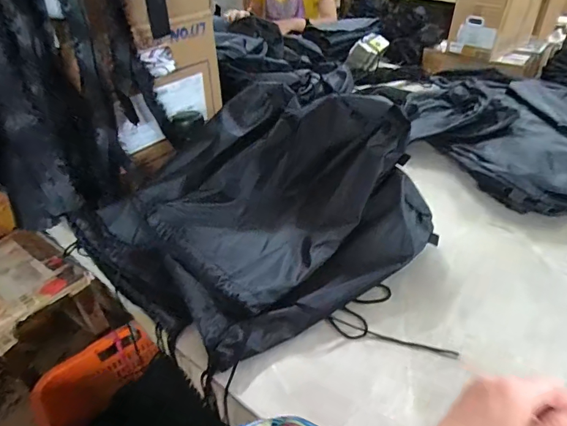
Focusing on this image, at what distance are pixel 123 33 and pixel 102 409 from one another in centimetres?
89.0

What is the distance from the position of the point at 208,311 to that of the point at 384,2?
2468 mm

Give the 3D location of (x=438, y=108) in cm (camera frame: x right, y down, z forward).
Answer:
(38.0, -25.6, 98.3)

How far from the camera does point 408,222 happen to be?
1.965ft

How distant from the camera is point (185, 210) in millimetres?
650

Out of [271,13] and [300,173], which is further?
[271,13]

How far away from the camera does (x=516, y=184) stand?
69.2cm

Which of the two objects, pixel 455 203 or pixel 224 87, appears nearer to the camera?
pixel 455 203

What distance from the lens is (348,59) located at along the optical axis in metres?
1.29

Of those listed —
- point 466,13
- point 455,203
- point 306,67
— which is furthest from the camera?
point 466,13

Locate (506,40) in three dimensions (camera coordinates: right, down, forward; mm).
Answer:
(1157, -891, 2066)

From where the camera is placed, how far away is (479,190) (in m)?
0.78

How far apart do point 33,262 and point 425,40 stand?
2178 millimetres

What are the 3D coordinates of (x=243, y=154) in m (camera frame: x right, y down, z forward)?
(-0.069, -0.101, 0.696)

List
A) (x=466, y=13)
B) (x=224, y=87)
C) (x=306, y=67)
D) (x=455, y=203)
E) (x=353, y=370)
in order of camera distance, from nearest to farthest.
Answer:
(x=353, y=370), (x=455, y=203), (x=224, y=87), (x=306, y=67), (x=466, y=13)

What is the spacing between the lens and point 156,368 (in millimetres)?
1072

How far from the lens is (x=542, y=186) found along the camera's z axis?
26.75 inches

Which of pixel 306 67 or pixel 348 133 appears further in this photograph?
pixel 306 67

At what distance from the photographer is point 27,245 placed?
104.7 centimetres

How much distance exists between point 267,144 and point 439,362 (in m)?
0.42

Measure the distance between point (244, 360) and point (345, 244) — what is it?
219mm

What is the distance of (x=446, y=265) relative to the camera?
0.62 m

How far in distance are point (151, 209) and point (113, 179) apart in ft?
0.36
